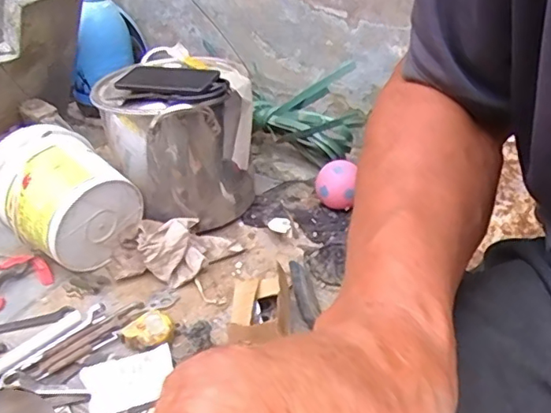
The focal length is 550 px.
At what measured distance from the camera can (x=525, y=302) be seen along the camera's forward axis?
289mm

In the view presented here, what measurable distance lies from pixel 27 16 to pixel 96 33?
0.853 ft

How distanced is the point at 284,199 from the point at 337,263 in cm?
23.6

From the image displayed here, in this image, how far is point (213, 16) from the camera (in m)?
1.246

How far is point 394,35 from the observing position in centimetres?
104.5

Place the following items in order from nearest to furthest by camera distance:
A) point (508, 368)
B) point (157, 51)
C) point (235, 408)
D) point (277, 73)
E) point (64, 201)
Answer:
point (235, 408) < point (508, 368) < point (64, 201) < point (157, 51) < point (277, 73)

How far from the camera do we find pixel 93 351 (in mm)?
795

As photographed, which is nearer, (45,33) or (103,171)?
(103,171)

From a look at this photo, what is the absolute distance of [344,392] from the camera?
143 millimetres

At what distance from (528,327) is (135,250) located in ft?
2.549

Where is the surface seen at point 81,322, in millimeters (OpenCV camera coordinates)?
(-286, 172, 821)

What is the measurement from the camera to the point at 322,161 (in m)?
1.215

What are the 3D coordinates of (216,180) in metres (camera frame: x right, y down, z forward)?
(-0.116, -0.050, 1.087)

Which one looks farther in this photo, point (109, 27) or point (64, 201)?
point (109, 27)

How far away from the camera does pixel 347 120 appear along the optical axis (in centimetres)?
102.5

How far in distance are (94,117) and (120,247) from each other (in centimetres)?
55.7

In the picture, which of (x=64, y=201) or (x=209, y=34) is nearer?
(x=64, y=201)

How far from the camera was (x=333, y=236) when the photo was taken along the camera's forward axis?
3.194ft

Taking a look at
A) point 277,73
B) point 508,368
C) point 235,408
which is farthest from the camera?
point 277,73

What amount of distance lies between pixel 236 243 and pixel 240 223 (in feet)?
0.207

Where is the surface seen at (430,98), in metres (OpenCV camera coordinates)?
(0.085, -0.060, 0.302)

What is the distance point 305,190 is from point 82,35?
0.605m

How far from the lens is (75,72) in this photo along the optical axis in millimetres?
1292
